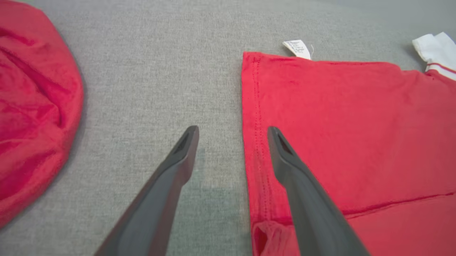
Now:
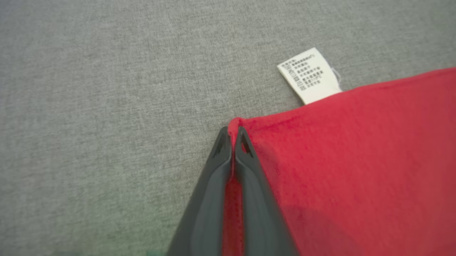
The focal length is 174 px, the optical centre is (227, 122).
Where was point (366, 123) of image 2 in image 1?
[321, 77]
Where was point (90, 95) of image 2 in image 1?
[187, 34]
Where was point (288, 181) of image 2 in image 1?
[279, 90]
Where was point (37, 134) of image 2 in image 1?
[156, 43]
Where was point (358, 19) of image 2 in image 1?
[326, 36]
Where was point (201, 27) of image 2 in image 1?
[246, 21]
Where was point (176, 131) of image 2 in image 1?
[229, 58]
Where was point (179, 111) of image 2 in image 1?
[231, 50]
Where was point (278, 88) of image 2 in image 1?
[280, 53]
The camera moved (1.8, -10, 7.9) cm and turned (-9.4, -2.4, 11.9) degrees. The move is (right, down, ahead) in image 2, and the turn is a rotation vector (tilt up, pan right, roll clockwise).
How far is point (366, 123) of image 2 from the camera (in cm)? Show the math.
Match in image 1: (321, 77)
Lens distortion: small
With the camera's turn undone = (321, 77) rotated by (9.4, 2.4, -11.9) degrees = (322, 22)
Parallax in y = 22 - 123 = -101 px
Pixels from centre = 22 - 122 = -100 px
Depth = (focal length * move down - pixels from centre * move ahead) / parallax = (174 * (-10) - (-100) * 7.9) / (-101) = (-1740 - (-790)) / (-101) = -950 / (-101) = 9.4 cm
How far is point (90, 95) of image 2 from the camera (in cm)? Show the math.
Match in image 1: (187, 34)
Lens distortion: small
With the camera's turn undone = (187, 34) rotated by (9.4, 2.4, -11.9) degrees = (169, 7)
Parallax in y = 7 - 95 = -88 px
Pixels from centre = 7 - 122 = -115 px
Depth = (focal length * move down - pixels from centre * move ahead) / parallax = (174 * (-10) - (-115) * 7.9) / (-88) = (-1740 - (-908.5)) / (-88) = -831.5 / (-88) = 9.4 cm
